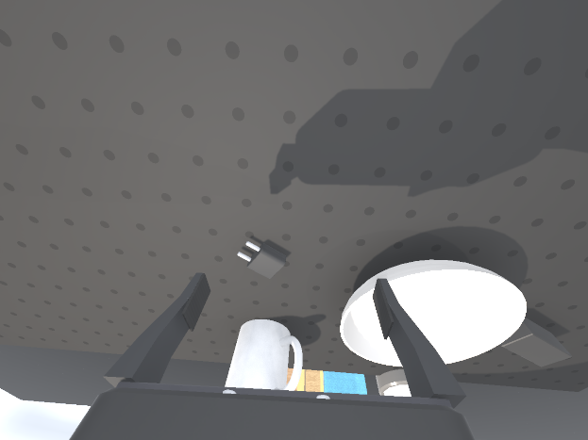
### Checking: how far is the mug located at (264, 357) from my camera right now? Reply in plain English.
From the lens, the mug located at (264, 357) is about 11.1 inches away.

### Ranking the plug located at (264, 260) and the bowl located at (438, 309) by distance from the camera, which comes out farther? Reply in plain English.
Seen from the camera, of the plug located at (264, 260) and the bowl located at (438, 309) the further one is the bowl.

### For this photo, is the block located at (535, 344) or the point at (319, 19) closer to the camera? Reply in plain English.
In this photo, of the block located at (535, 344) and the point at (319, 19), the one closer to the camera is the point at (319, 19).

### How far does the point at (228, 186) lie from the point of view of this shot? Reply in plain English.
The point at (228, 186) is at a depth of 8.1 inches.

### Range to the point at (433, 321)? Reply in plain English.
Measured from the camera, the point at (433, 321) is 11.3 inches away.

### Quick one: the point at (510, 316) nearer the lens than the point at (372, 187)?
No

